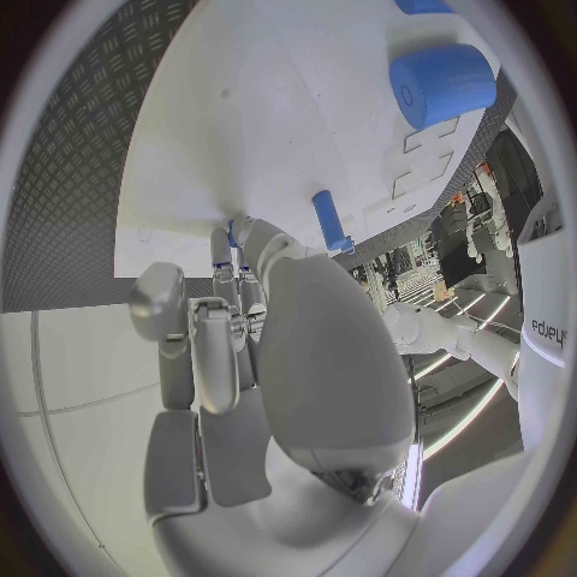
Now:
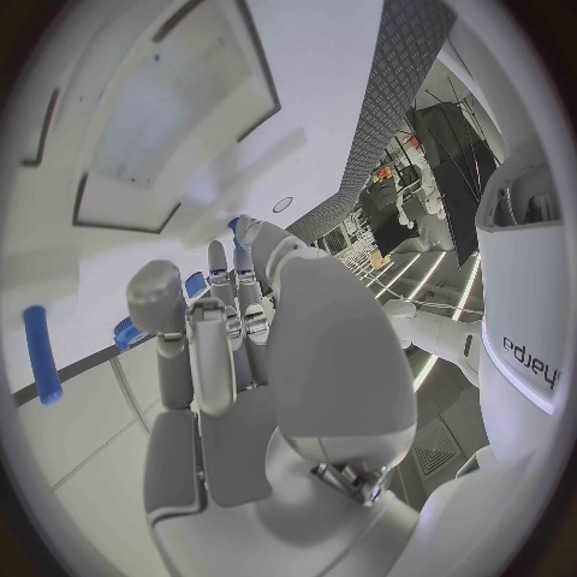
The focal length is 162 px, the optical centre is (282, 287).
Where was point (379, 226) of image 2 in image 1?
[446, 254]
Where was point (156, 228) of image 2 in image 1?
[393, 195]
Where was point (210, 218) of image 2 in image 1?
[387, 202]
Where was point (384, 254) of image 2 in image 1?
[448, 286]
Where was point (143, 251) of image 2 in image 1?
[359, 204]
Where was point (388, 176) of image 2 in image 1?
[460, 201]
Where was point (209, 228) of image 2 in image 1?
[381, 207]
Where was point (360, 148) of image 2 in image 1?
[450, 182]
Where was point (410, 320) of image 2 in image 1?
[471, 334]
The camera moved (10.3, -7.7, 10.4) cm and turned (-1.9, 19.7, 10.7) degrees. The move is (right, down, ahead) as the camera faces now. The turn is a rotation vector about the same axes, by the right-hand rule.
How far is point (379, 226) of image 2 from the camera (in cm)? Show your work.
Same point in image 1: (446, 254)
Lens distortion: too large to triangulate
Estimated depth ≈ 239.1 cm
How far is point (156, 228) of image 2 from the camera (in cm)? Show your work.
Same point in image 1: (393, 195)
Lens distortion: too large to triangulate
Estimated depth ≈ 5.7 cm
